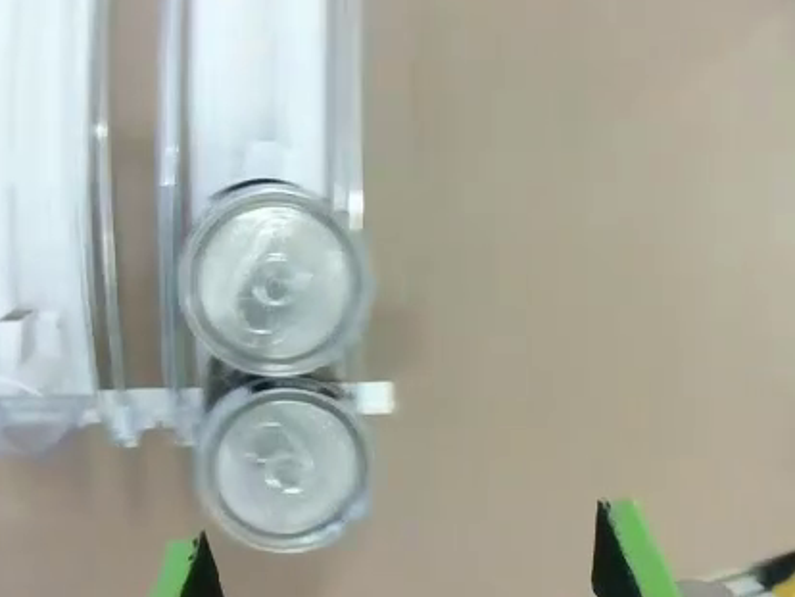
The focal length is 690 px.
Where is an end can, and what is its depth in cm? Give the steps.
Pixel: (281, 459)
Edge pixels: (194, 469), (367, 469)
Span in pixels = 367 - 194 = 173 px
True span: about 5.3 cm
Distance from the camera = focal length * true span / span in pixels = 690 * 5.3 / 173 = 21.1 cm
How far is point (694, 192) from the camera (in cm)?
38.2
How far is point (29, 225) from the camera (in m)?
0.30
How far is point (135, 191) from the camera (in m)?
0.31
